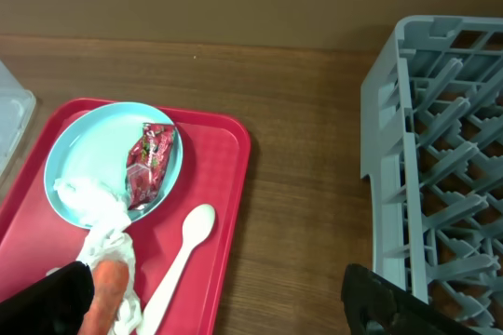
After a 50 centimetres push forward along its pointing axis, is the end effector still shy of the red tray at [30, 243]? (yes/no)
no

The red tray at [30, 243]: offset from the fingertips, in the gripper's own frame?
23.0 centimetres left, 17.0 centimetres down, 22.5 centimetres forward

